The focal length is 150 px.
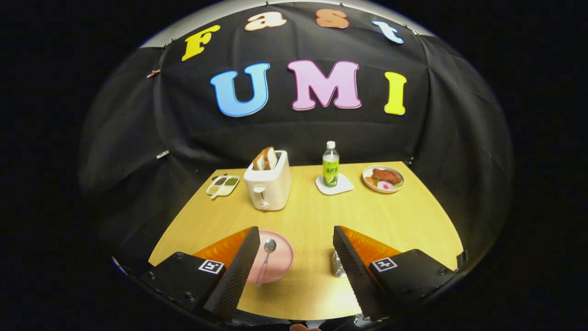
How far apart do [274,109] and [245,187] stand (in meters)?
0.453

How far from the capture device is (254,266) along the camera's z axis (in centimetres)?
31.2

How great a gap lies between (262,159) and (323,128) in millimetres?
379

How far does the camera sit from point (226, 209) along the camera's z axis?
21.54 inches

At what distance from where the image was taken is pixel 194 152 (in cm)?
82.6

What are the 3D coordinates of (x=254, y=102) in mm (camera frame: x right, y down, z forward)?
(-213, -386, 644)

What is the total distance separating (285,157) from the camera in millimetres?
578

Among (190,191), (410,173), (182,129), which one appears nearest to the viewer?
(410,173)

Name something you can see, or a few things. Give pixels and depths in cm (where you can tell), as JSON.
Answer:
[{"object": "worktop", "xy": [390, 216], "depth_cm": 41.7}, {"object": "wire holder", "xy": [339, 265]}, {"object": "pink plate", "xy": [280, 262], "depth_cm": 32.7}]

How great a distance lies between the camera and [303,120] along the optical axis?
697mm

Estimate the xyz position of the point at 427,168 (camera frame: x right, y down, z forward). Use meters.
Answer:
(0.892, -0.028, 0.750)

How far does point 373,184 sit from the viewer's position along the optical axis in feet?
1.864

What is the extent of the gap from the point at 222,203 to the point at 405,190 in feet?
2.596

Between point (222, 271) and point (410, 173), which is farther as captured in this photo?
point (410, 173)

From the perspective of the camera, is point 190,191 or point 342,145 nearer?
point 342,145

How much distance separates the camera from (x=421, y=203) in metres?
0.426

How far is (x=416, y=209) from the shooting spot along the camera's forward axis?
41.0 cm

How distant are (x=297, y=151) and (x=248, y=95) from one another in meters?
0.425
